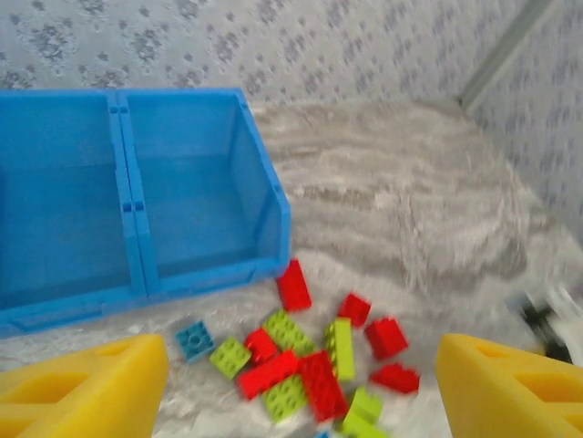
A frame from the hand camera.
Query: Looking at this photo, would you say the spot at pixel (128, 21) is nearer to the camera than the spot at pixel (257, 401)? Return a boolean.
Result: false
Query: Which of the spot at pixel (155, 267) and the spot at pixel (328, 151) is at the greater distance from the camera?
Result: spot at pixel (328, 151)
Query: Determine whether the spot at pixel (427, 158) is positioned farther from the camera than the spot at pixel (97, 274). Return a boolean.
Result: true
